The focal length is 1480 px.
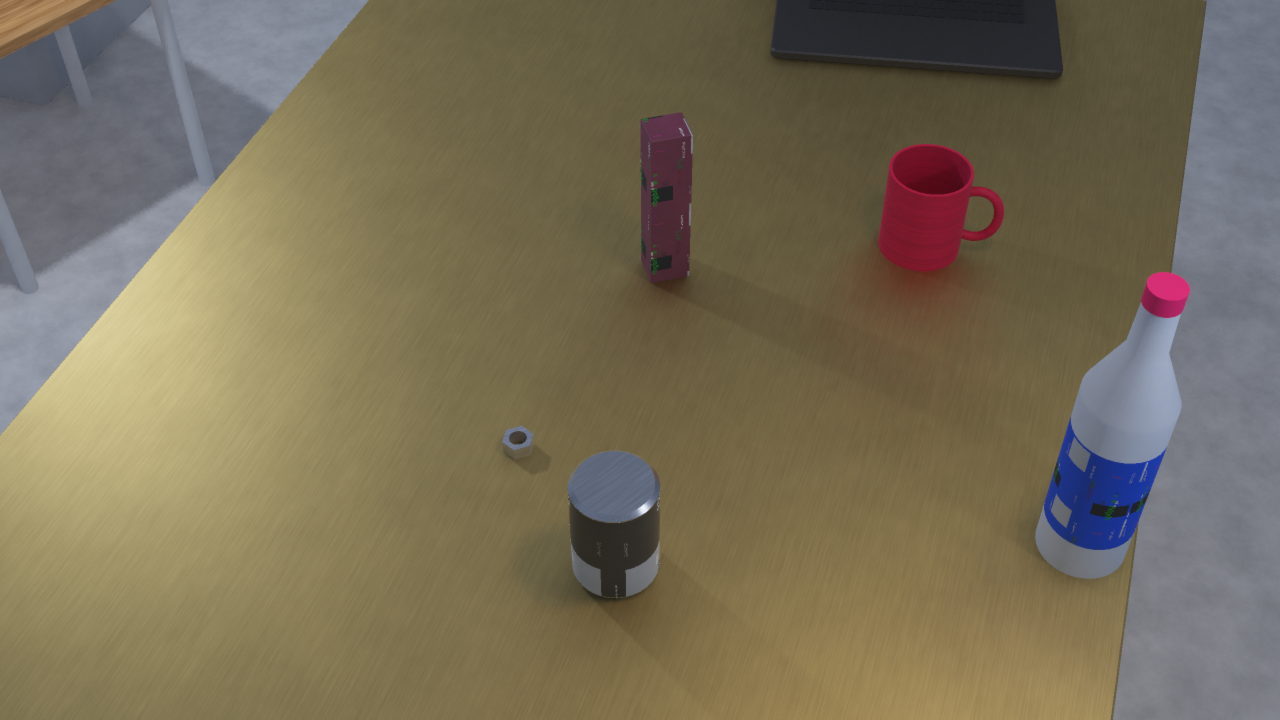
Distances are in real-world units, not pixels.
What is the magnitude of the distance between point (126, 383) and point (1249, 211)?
205.8cm

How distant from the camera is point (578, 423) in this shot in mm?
1375

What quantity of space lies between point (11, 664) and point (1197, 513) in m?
1.672

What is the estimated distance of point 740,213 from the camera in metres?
1.584

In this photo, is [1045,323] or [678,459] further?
[1045,323]

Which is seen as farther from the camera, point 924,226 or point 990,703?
point 924,226

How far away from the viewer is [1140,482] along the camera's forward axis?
45.83 inches

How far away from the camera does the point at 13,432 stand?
1.369m

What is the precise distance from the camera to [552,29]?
6.000 feet

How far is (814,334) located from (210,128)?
178.0 centimetres

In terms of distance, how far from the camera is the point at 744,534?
1.285m

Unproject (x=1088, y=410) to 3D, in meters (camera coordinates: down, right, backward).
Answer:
(0.039, 0.343, -1.135)

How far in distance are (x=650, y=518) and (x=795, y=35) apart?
0.826 meters

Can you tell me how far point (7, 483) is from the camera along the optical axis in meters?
1.327

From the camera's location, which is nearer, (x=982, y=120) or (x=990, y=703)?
(x=990, y=703)

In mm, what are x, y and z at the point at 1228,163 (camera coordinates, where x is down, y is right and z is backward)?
(-368, 1103, -2782)

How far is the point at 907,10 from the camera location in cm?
183.3
